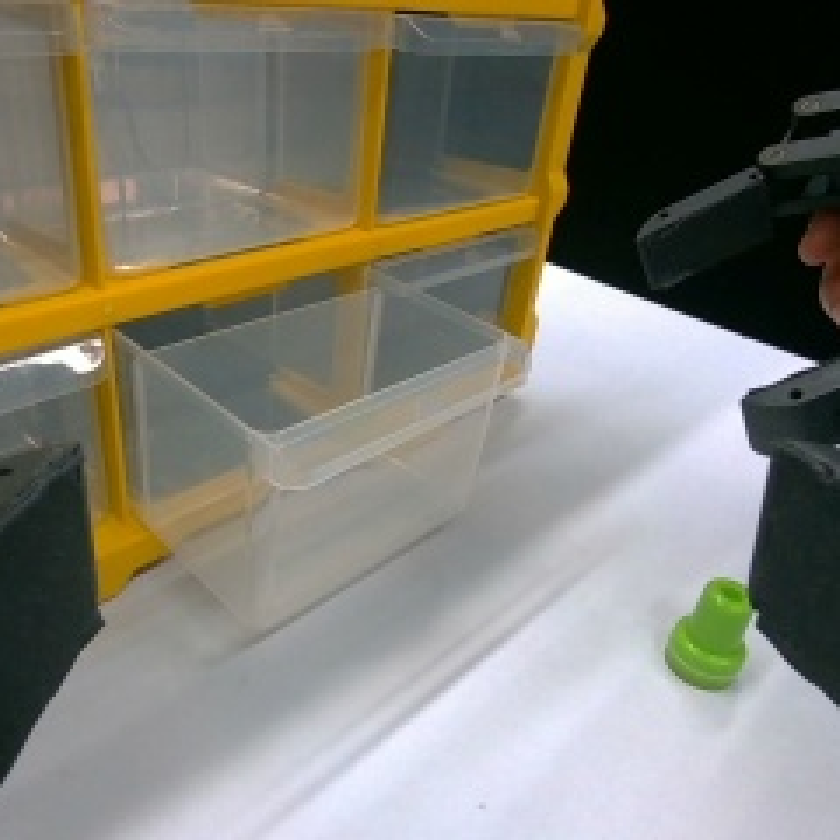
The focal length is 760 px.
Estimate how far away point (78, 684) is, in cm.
25.4
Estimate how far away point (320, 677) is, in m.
0.267
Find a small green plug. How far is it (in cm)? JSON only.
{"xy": [712, 635], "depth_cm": 27.2}
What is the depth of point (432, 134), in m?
0.326
